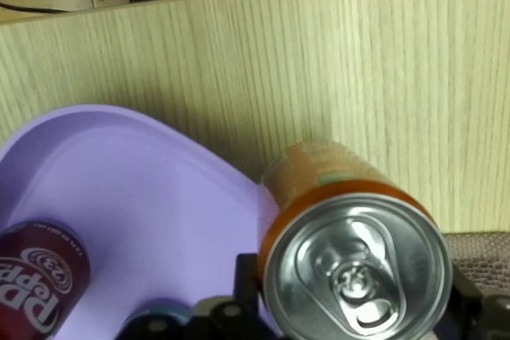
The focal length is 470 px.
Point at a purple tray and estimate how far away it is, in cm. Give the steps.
Pixel: (97, 170)
Edge pixels: (25, 125), (150, 301)
Size in pixels = sqrt((150 - 25)**2 + (301 - 125)**2) = 216 px
True size ~ 12.5 cm
Depth = focal length * true size / size in pixels = 470 * 12.5 / 216 = 27.2 cm
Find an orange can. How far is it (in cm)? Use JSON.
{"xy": [353, 258], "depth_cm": 14.1}
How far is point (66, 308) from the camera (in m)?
0.242
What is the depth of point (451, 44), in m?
0.251
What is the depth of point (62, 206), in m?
0.271
